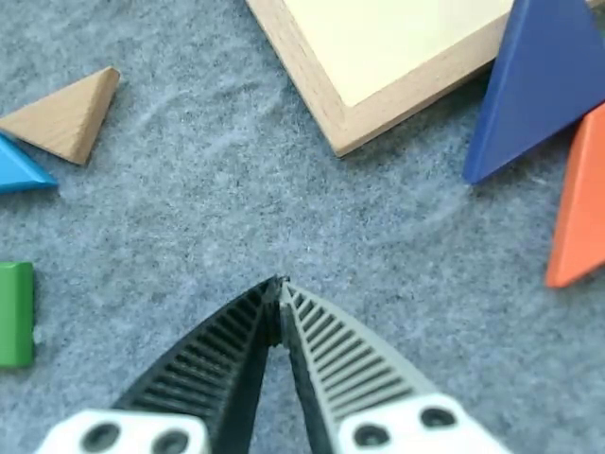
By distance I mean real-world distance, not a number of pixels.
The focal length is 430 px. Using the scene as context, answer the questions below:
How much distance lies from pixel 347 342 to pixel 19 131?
0.130 m

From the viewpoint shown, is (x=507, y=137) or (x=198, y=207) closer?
(x=507, y=137)

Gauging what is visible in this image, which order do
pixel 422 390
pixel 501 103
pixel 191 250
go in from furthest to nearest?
pixel 191 250 → pixel 501 103 → pixel 422 390

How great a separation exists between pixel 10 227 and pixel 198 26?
97 millimetres

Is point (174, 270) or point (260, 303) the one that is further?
point (174, 270)

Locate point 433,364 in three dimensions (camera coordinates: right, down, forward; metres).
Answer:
(0.038, 0.039, 0.125)

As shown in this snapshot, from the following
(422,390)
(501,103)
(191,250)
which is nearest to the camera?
(422,390)

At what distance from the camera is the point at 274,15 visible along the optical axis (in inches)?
5.22

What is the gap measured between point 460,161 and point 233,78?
77 millimetres

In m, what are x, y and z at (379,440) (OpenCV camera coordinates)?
(0.013, 0.036, 0.073)

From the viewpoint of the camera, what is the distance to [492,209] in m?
0.125

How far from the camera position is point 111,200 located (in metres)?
0.147

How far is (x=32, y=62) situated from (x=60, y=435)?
0.140 m

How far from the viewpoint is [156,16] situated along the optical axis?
0.148 meters

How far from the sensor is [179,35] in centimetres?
14.6

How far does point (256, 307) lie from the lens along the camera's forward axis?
0.115m

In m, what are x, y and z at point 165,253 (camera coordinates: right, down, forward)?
(-0.045, 0.008, 0.142)

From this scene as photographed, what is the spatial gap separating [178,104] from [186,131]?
0.033 ft

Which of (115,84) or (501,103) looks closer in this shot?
(501,103)

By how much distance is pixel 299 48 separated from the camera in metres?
0.130

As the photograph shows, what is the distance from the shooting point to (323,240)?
133 millimetres

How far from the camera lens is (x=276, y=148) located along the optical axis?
138mm

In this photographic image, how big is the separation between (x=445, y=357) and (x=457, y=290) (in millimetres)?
19
